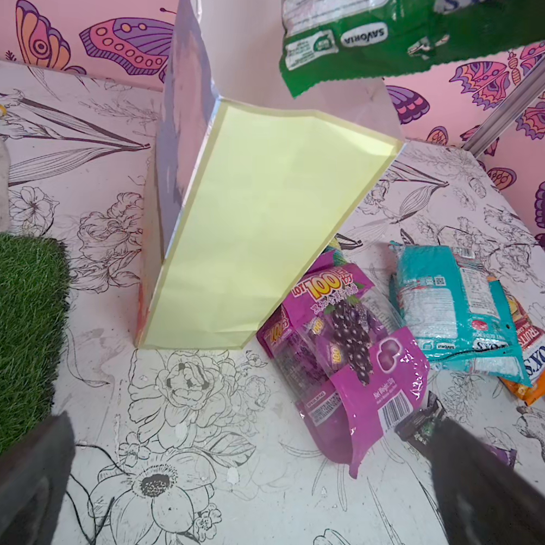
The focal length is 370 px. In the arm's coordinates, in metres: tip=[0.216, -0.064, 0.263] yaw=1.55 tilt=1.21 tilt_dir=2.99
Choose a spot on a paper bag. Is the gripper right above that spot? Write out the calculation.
Paper bag: pixel (267, 164)
Where the gripper would land: (133, 531)
Offset right in the image ≈ 0.018 m
Offset up in the image ≈ 0.128 m
Image right, in the arm's axes = (cos(yaw), sin(yaw)) = (cos(1.55), sin(1.55)) = (0.021, 1.000)
Image up, in the arm's axes = (-sin(yaw), cos(yaw)) = (-1.000, 0.021)
Move = offset right × image right + offset up × image up = 0.018 × (0.021, 1.000) + 0.128 × (-1.000, 0.021) = (-0.128, 0.021) m
Goal = tip + move = (0.216, -0.064) + (-0.128, 0.021) = (0.088, -0.043) m
Distance to move = √((-0.128)² + 0.021²) = 0.130 m
Lined up (within 0.02 m)? 0.130 ≥ 0.02, so no
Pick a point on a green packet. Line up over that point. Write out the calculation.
Green packet: pixel (398, 4)
Where the gripper would land: (133, 531)
Offset right in the image ≈ 0.054 m
Offset up in the image ≈ 0.160 m
Image right, in the arm's axes = (cos(yaw), sin(yaw)) = (cos(1.55), sin(1.55)) = (0.021, 1.000)
Image up, in the arm's axes = (-sin(yaw), cos(yaw)) = (-1.000, 0.021)
Move = offset right × image right + offset up × image up = 0.054 × (0.021, 1.000) + 0.160 × (-1.000, 0.021) = (-0.159, 0.057) m
Goal = tip + move = (0.216, -0.064) + (-0.159, 0.057) = (0.057, -0.007) m
Distance to move = √((-0.159)² + 0.057²) = 0.169 m
Lined up already (within 0.02 m)? 0.169 ≥ 0.02, so no
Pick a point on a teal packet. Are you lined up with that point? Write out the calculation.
Teal packet: pixel (452, 302)
Where the gripper would land: (133, 531)
Offset right in the image ≈ 0.341 m
Offset up in the image ≈ 0.210 m
Image right, in the arm's axes = (cos(yaw), sin(yaw)) = (cos(1.55), sin(1.55)) = (0.021, 1.000)
Image up, in the arm's axes = (-sin(yaw), cos(yaw)) = (-1.000, 0.021)
Move = offset right × image right + offset up × image up = 0.341 × (0.021, 1.000) + 0.210 × (-1.000, 0.021) = (-0.203, 0.345) m
Goal = tip + move = (0.216, -0.064) + (-0.203, 0.345) = (0.013, 0.281) m
Distance to move = √((-0.203)² + 0.345²) = 0.400 m
Lined up (within 0.02 m)? 0.400 ≥ 0.02, so no
